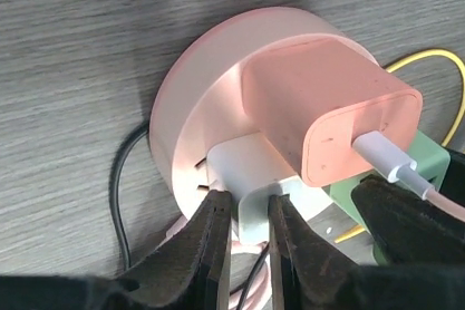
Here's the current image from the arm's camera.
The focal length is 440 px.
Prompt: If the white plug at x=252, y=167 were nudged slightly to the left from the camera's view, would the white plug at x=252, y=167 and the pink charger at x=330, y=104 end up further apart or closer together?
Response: further apart

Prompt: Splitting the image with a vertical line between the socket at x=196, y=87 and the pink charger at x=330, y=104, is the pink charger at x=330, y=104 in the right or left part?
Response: right

